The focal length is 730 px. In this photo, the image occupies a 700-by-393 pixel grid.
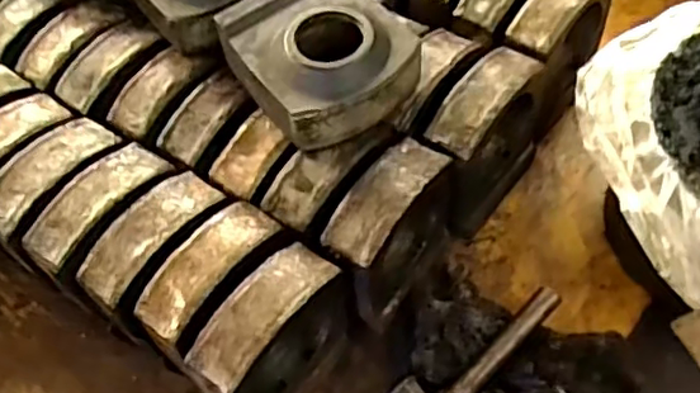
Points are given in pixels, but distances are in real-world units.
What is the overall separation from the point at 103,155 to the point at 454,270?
0.417m

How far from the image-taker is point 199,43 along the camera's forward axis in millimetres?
859

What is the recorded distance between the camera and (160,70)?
2.806 feet

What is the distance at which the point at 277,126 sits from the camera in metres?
0.787

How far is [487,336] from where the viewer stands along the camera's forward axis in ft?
2.619

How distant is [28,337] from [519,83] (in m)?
0.652

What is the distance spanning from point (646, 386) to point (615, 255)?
18.1 cm

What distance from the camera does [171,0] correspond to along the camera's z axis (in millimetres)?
838

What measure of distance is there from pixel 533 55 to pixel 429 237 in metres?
0.248

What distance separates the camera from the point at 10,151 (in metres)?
0.793

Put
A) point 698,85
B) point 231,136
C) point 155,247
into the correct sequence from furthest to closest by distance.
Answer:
point 698,85 → point 231,136 → point 155,247

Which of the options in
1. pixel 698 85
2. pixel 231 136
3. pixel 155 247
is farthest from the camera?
pixel 698 85

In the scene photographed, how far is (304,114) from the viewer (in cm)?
71.8

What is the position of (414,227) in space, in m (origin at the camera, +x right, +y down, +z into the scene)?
(0.073, 0.036, 0.837)

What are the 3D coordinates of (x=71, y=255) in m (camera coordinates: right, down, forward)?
(-0.281, 0.059, 0.738)

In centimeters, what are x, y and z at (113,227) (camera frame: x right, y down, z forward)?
(-23.8, 3.1, 73.6)

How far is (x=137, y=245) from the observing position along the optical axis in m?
0.720

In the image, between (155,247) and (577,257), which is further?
(577,257)

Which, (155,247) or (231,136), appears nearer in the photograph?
(155,247)

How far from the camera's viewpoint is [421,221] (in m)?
0.841

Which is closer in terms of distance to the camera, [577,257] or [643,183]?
[643,183]

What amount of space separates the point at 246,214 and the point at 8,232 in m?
0.248

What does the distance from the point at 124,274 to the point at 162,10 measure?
1.026 feet
